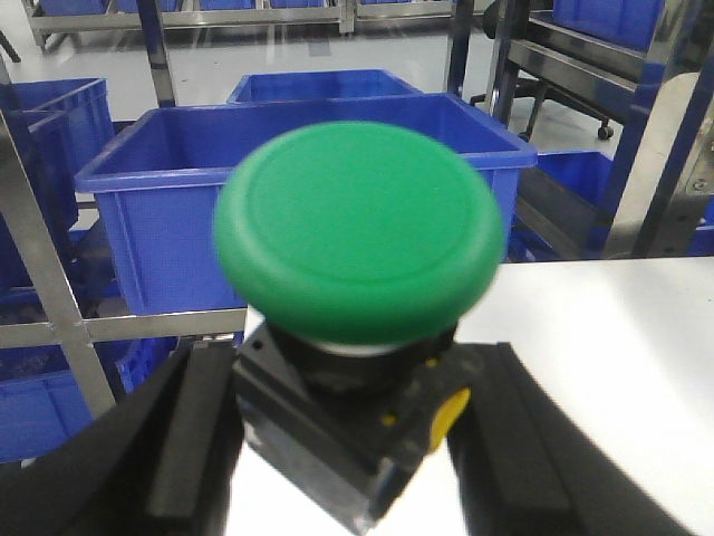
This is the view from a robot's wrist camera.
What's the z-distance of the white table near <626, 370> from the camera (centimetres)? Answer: 48.8 centimetres
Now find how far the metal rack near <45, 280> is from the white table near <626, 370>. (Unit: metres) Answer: 0.591 metres
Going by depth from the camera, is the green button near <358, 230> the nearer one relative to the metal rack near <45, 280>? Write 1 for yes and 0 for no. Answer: 1
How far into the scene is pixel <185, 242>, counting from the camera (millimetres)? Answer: 589 millimetres
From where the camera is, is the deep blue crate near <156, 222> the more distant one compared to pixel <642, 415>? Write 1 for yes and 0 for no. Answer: 1
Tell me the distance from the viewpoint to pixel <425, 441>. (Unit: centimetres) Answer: 9.2 centimetres
